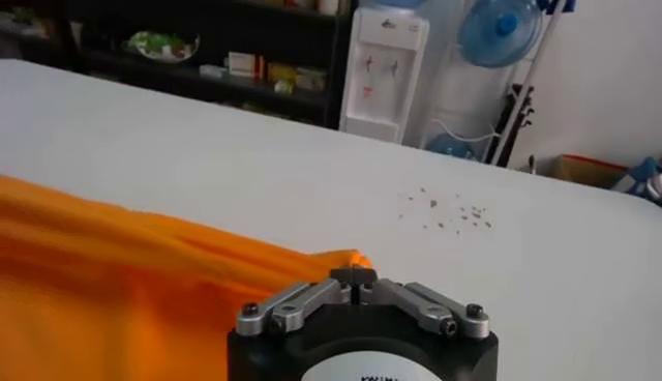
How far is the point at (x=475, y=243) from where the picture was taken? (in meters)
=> 0.392 m
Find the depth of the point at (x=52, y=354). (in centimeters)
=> 25.4 cm
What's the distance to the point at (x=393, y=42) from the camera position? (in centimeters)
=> 130.8 cm
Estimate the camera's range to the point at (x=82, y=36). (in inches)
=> 71.0 in
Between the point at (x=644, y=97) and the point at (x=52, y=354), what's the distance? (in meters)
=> 2.136 m
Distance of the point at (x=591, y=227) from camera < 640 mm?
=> yes
